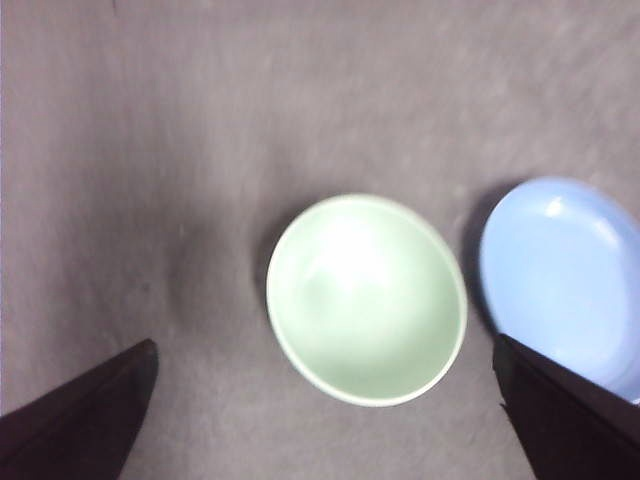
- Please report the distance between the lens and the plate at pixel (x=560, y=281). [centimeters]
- The depth is 40.8 centimeters.
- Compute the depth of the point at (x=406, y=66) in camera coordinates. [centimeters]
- Its depth is about 45.3 centimeters.
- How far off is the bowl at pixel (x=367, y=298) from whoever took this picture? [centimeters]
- Its depth is about 34.8 centimeters.
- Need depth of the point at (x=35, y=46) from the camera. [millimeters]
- Estimated at 342 millimeters.
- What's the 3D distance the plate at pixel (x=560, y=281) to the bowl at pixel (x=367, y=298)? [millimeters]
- The distance is about 187 millimeters.
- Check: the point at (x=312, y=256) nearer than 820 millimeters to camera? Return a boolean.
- True
